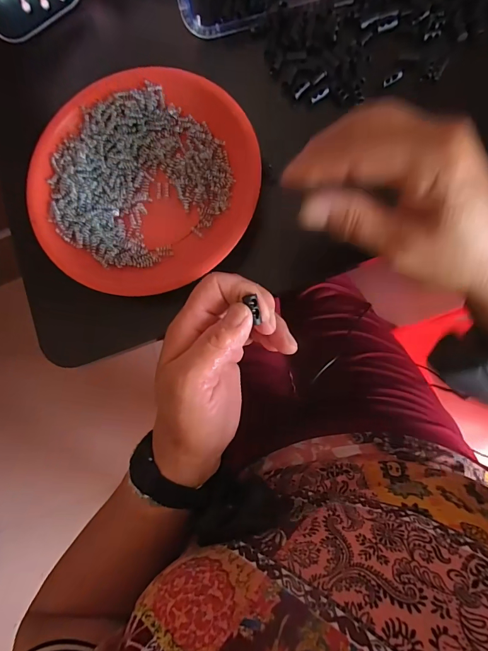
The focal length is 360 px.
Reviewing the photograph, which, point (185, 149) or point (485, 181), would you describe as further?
point (185, 149)

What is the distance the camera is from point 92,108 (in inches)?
12.47

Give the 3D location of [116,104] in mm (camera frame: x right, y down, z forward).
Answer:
(-111, -193, 316)

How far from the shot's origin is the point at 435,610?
17.3 cm

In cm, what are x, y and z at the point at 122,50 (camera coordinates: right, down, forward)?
(-13.7, -31.1, 41.1)

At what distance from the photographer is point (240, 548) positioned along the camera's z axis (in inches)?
9.26

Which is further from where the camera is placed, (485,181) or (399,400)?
(399,400)

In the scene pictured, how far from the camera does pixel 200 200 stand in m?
0.315

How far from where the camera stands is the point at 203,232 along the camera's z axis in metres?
0.314

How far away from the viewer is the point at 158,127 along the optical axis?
324 mm

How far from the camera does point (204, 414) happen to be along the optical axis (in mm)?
204

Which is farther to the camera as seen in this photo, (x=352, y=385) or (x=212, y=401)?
(x=352, y=385)

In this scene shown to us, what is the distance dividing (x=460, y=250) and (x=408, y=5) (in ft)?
0.899

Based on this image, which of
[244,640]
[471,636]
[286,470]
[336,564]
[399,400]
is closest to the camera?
[471,636]

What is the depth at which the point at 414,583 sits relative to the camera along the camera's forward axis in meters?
0.185

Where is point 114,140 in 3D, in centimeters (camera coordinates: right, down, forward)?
(-11.3, -16.1, 31.6)

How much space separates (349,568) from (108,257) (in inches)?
11.07

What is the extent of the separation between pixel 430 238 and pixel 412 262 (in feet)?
0.050

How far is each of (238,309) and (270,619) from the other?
0.166 metres

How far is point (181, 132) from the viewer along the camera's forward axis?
12.77 inches

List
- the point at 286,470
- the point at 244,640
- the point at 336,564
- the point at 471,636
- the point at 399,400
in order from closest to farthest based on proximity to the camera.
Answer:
1. the point at 471,636
2. the point at 244,640
3. the point at 336,564
4. the point at 286,470
5. the point at 399,400

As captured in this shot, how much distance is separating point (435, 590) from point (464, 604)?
0.012 m

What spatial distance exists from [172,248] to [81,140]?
12.2 centimetres
